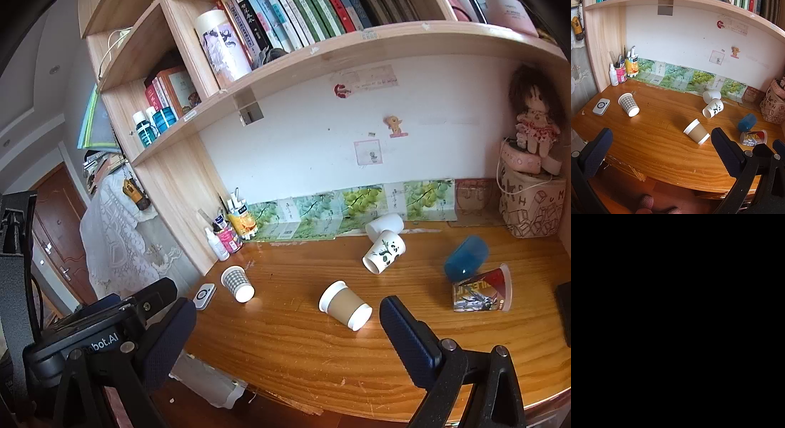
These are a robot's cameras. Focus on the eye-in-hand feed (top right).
Which would the camera see as farther away: the wooden desk seen at (661,155) or the grey checked cup seen at (629,104)?
the grey checked cup
What is the distance between the camera and the panda cup seen at (712,108)? (in mm)
approximately 477 mm
